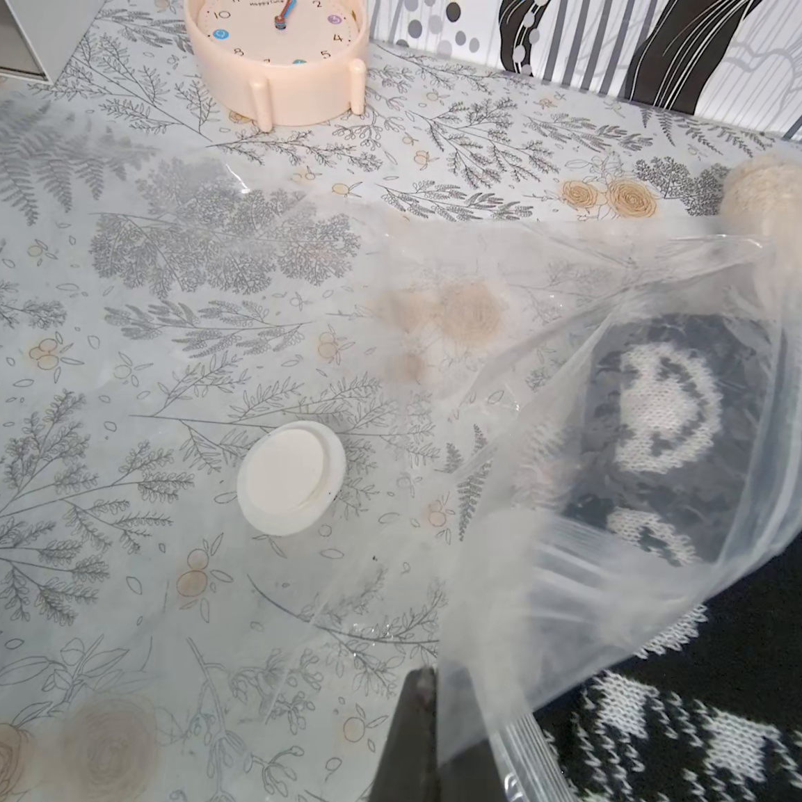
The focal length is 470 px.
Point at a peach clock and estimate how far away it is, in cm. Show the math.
Pixel: (279, 53)
Edge pixels: (199, 65), (365, 65)
Size in pixels = 365 - 199 = 166 px
Actual size: about 11.2 cm
Distance = focal length * actual size / size in pixels = 470 * 11.2 / 166 = 31.7 cm
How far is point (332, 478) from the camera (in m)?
0.241
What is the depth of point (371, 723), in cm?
20.4
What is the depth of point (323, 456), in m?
0.242
